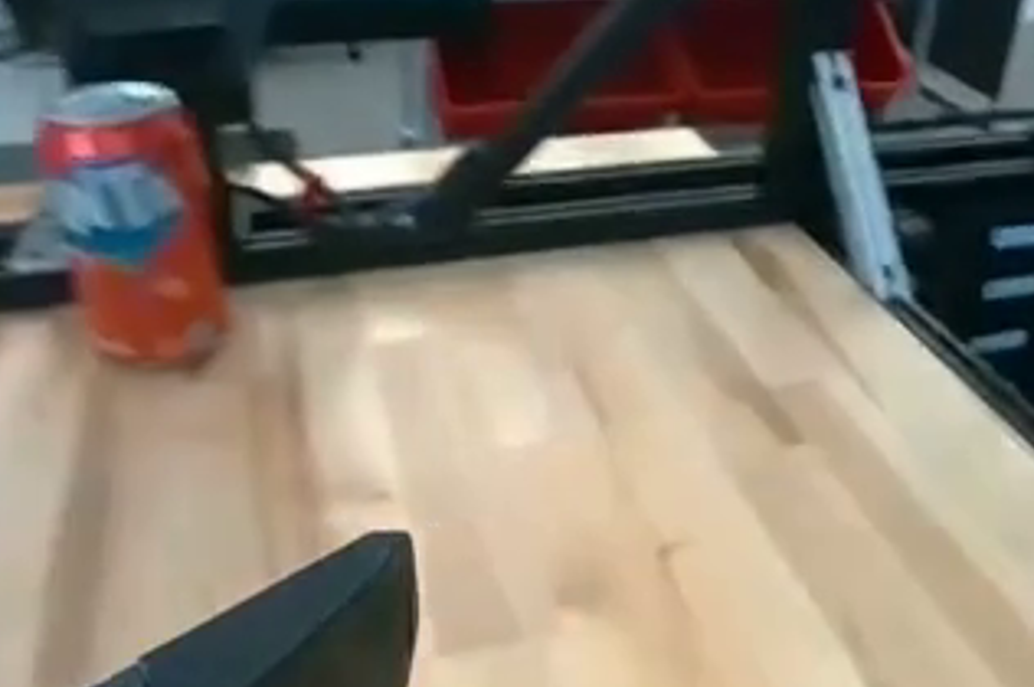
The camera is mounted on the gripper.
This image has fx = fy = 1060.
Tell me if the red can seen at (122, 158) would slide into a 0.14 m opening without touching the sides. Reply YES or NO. YES
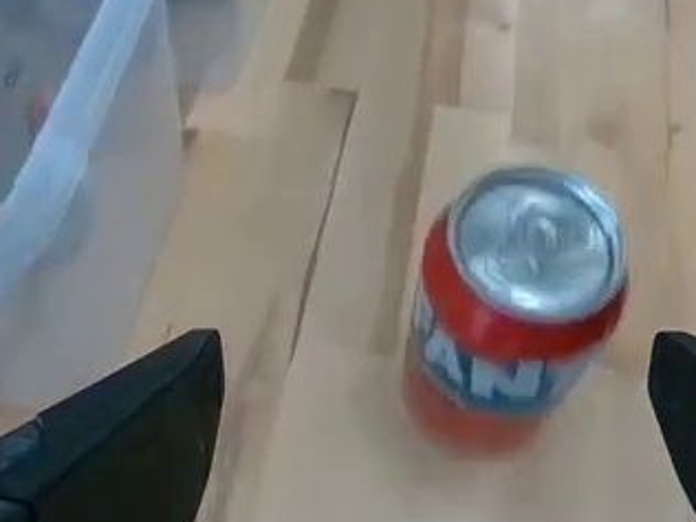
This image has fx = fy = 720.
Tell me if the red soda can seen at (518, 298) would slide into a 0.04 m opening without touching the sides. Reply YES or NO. NO
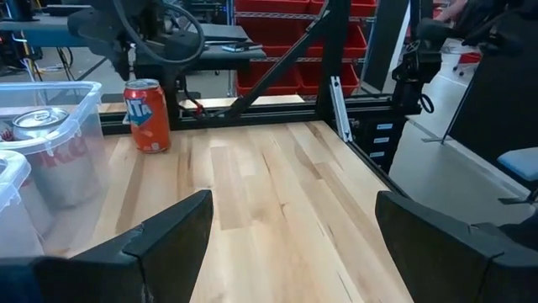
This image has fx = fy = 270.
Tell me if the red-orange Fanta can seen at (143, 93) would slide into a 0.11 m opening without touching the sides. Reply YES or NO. YES
